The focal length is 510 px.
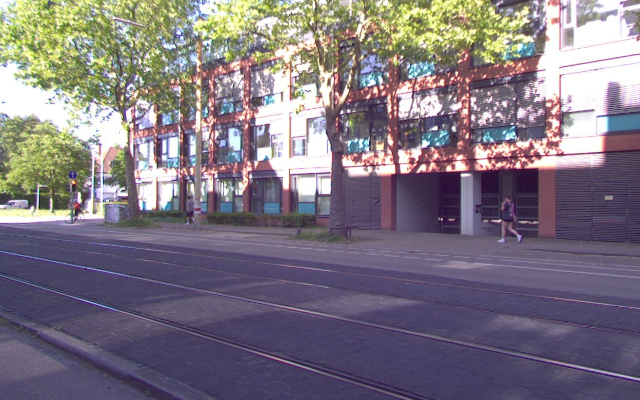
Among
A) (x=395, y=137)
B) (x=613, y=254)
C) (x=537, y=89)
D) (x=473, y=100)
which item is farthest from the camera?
(x=395, y=137)

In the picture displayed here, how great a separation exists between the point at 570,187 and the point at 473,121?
191 inches

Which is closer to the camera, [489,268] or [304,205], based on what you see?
[489,268]

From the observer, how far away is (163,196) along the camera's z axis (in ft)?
130

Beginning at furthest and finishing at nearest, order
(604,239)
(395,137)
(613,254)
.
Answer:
(395,137) → (604,239) → (613,254)

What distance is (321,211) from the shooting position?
2817 centimetres

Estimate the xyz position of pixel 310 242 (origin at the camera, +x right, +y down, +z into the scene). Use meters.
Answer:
(-0.37, 1.58, 19.87)

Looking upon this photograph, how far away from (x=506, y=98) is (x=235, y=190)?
18.5m

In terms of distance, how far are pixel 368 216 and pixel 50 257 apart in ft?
51.8

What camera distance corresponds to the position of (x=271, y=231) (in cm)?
2607

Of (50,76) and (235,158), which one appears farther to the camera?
(235,158)

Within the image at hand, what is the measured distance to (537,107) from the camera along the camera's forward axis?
64.8ft

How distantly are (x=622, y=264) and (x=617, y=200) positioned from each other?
652 cm

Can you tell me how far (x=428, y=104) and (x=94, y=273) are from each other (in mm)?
17218

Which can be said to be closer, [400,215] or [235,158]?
[400,215]

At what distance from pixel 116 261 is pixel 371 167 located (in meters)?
15.8

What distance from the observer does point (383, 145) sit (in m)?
25.0

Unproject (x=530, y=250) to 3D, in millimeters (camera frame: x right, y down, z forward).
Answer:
(6461, 1496, 15512)

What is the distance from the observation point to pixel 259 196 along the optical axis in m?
31.6

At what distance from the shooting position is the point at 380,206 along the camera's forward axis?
24.9m

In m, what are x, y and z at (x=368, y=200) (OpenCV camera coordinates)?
(2.46, 0.03, 25.47)

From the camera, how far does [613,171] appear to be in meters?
17.9

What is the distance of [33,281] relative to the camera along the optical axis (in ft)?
28.1
